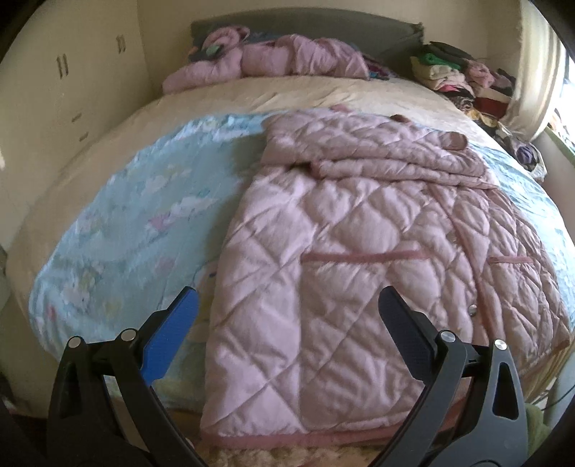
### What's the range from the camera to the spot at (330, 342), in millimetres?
162 millimetres

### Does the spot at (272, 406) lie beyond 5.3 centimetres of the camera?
yes

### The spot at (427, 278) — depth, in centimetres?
18.9 centimetres

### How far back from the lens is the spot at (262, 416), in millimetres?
123 millimetres

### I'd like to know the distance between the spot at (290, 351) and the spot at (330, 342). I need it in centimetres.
3.4 centimetres

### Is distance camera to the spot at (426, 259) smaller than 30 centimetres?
yes

